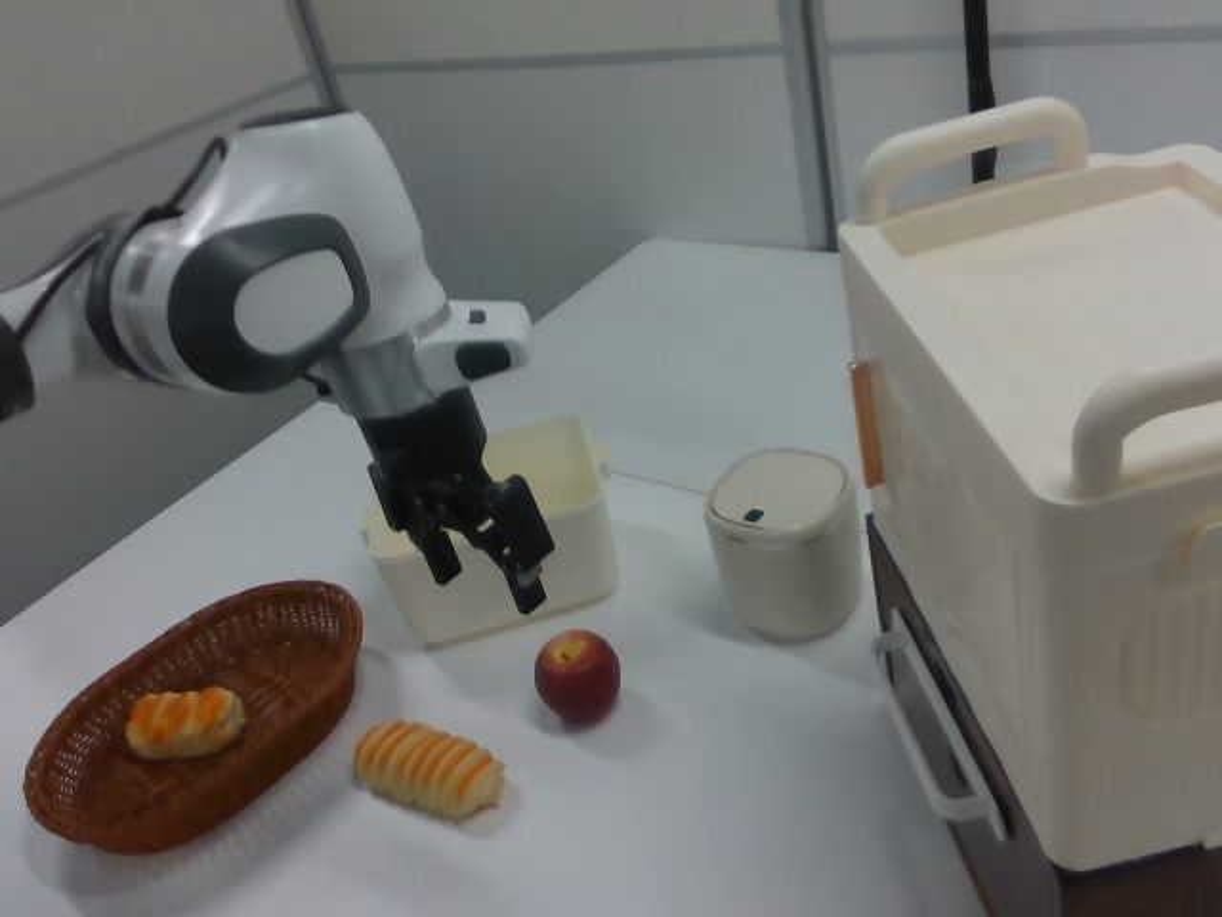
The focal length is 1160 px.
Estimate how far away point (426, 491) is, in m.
0.774
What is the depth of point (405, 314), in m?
0.679
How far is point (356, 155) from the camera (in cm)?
64.1
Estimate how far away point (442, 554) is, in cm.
83.8
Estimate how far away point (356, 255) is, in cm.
64.9
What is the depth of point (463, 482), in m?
0.740
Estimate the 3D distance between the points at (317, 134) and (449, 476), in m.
0.222
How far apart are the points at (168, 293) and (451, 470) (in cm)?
21.1
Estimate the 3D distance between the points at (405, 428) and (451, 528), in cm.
9.7
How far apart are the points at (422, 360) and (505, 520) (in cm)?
11.3
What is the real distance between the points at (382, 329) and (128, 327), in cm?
13.7
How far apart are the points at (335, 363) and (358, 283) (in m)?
0.067
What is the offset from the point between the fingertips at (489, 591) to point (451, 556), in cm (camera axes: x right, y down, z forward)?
-3.1, -2.2, 2.6
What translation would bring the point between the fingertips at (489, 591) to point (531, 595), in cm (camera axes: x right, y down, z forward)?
3.3, -0.3, -4.9
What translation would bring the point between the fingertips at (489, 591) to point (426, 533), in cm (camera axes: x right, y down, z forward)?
-4.6, -4.0, 0.8
